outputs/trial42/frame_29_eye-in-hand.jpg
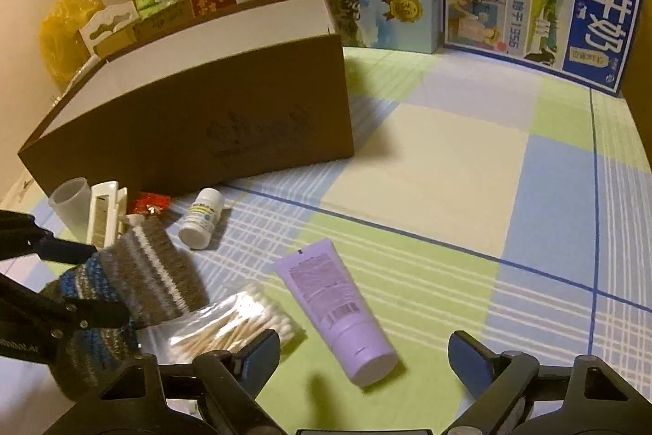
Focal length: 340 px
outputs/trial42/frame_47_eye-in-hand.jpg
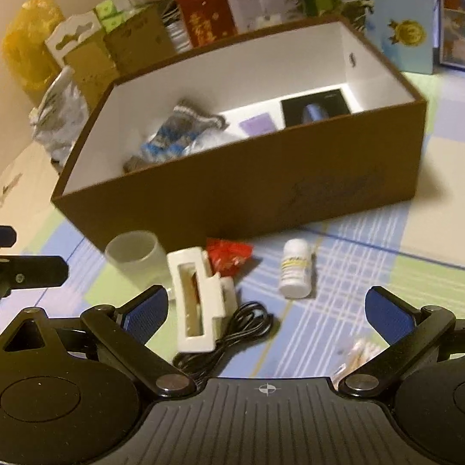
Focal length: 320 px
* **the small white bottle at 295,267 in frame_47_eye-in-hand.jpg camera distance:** 0.266 meters
